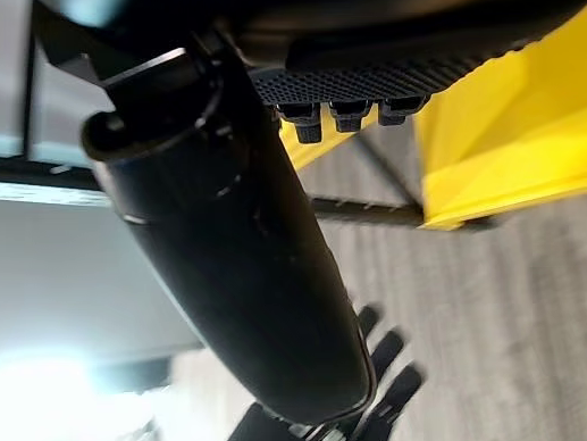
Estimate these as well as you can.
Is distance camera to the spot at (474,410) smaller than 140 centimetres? Yes.
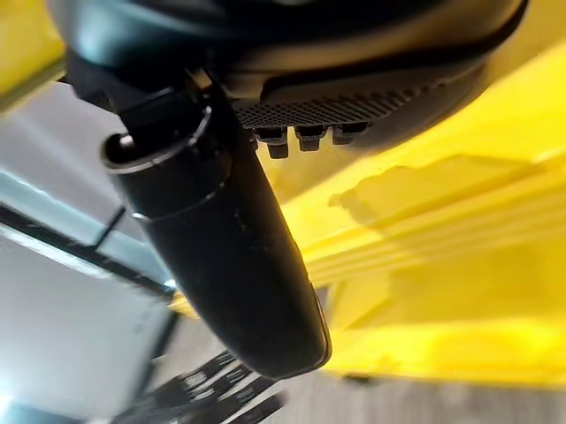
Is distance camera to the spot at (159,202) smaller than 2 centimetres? No.
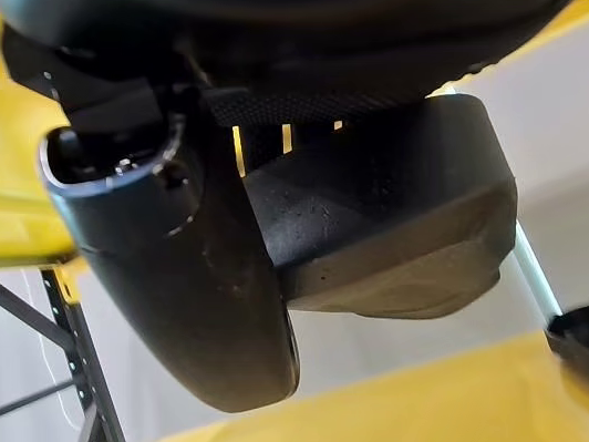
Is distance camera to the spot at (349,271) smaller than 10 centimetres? Yes.
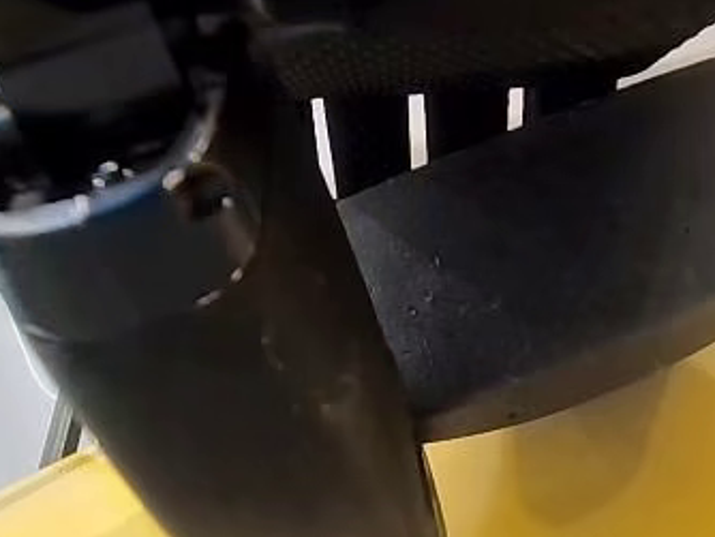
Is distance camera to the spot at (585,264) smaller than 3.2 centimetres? No.
